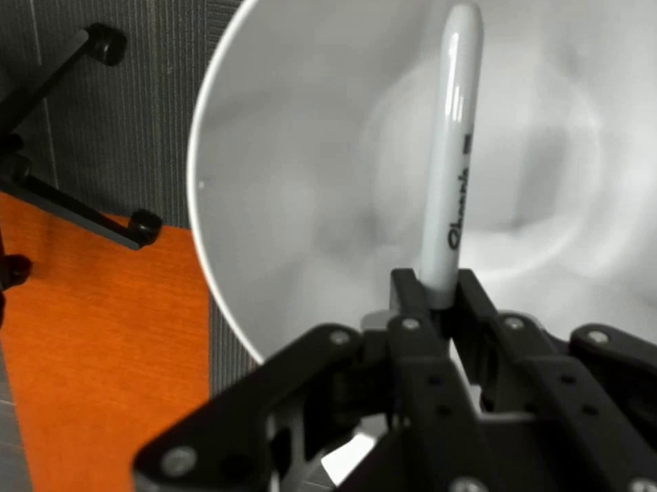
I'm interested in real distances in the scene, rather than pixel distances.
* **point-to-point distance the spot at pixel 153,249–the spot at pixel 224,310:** 1031 mm
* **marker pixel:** 453,156
